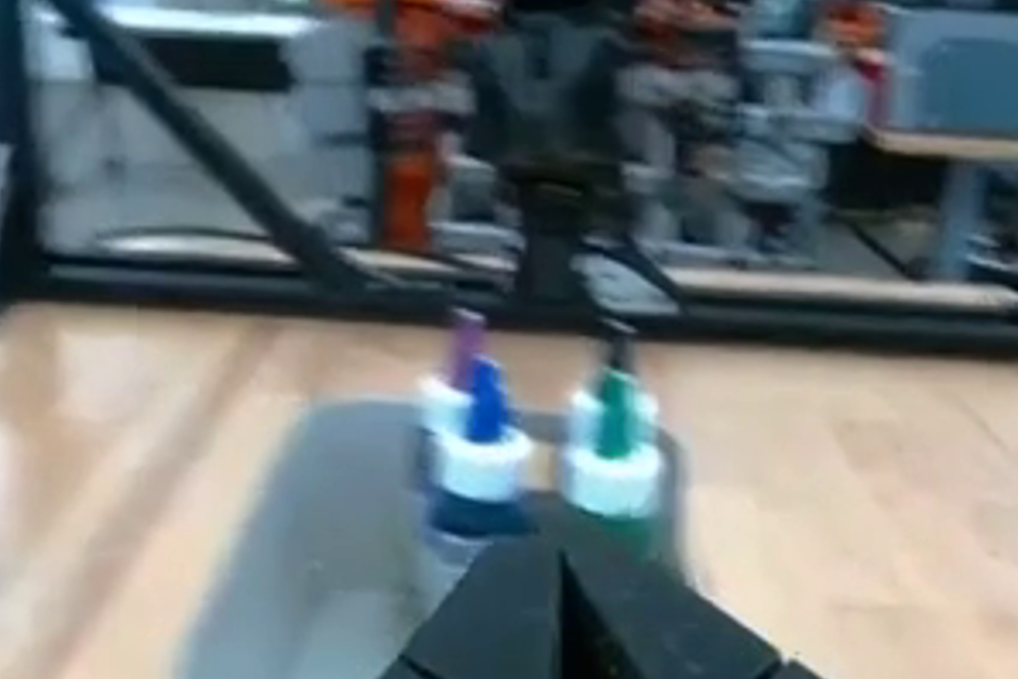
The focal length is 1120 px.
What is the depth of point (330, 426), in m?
0.405
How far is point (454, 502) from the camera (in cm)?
34.2
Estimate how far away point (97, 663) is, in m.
0.390
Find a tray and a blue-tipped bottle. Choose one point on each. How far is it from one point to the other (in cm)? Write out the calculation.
Tray: at (313, 612), depth ~ 41.8 cm
Blue-tipped bottle: at (481, 464), depth ~ 33.6 cm
Gap in the image plane ~ 8.6 cm
Depth gap = 41.8 - 33.6 = 8.2 cm
Distance = sqrt(gap in the image plane**2 + depth gap**2) = sqrt(8.6**2 + 8.2**2) = 11.9 cm
